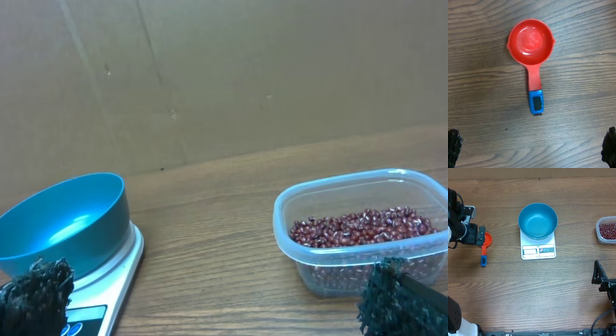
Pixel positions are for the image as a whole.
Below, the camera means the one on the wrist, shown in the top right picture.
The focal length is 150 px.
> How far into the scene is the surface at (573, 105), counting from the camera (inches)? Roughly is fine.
Approx. 11 inches.
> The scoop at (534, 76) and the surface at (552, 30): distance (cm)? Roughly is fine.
Approx. 8 centimeters.
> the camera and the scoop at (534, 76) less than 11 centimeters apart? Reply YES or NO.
NO.
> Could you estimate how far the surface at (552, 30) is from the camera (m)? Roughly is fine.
Approx. 0.24 meters.
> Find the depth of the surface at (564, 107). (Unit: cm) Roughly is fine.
Approx. 27 centimeters.
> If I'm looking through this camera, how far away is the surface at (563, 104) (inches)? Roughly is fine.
Approx. 11 inches.
